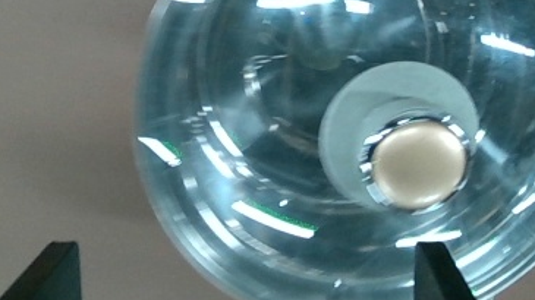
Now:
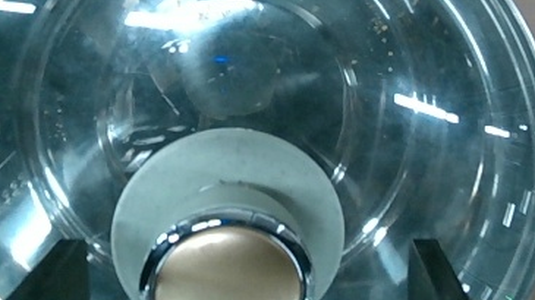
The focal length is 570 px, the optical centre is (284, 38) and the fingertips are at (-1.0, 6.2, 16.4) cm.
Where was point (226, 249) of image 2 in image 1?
[419, 135]
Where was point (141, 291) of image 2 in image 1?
[361, 170]
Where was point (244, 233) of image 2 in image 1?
[428, 124]
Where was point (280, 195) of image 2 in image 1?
[437, 103]
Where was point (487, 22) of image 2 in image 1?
out of view
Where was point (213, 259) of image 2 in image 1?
[411, 142]
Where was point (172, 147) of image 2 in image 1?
[361, 76]
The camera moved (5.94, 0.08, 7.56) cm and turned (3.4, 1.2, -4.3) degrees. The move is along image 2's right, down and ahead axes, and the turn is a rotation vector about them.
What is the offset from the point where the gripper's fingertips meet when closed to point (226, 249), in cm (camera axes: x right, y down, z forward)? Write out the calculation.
Same point in image 1: (419, 135)
Lens distortion: small
With the camera's turn undone = (419, 135) rotated by (-3.4, -1.2, 4.3) degrees = (399, 179)
Disparity in x = 399 - 226 = 173 px
Pixels from centre = 399 - 284 = 115 px
Depth = (focal length · move right - pixels from centre · move ahead) / disparity = (570 · 5.94 - 115 · 7.56) / 173 = (3385.8 - 869.4) / 173 = 2516.4 / 173 = 14.5 cm
Right of the camera = (x - centre x) · depth / focal length = (226 - 284) · 14.5 / 570 = -1.5 cm
Down from the camera = (y - centre y) · depth / focal length = (249 - 38) · 14.5 / 570 = 5.4 cm
Offset = (right, down, depth) - fingertips = (-1.5, 5.4, 14.5) - (-1.0, 6.2, 16.4) = (-0.5, -0.8, -1.9) cm
Between the fingers? yes
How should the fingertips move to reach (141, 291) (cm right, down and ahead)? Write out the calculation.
Same point in image 1: (361, 170)
Lens distortion: small
With the camera's turn undone = (361, 170) rotated by (-3.4, -1.2, 4.3) degrees = (338, 211)
Disparity in x = 338 - 141 = 197 px
Pixels from centre = 338 - 284 = 54 px
Depth = (focal length · move right - pixels from centre · move ahead) / disparity = (570 · 5.94 - 54 · 7.56) / 197 = (3385.8 - 408.24) / 197 = 2977.56 / 197 = 15.1 cm
Right of the camera = (x - centre x) · depth / focal length = (141 - 284) · 15.1 / 570 = -3.8 cm
Down from the camera = (y - centre y) · depth / focal length = (291 - 38) · 15.1 / 570 = 6.7 cm
Offset = (right, down, depth) - fingertips = (-3.8, 6.7, 15.1) - (-1.0, 6.2, 16.4) = (-2.8, 0.5, -1.3) cm
Between the fingers? maybe
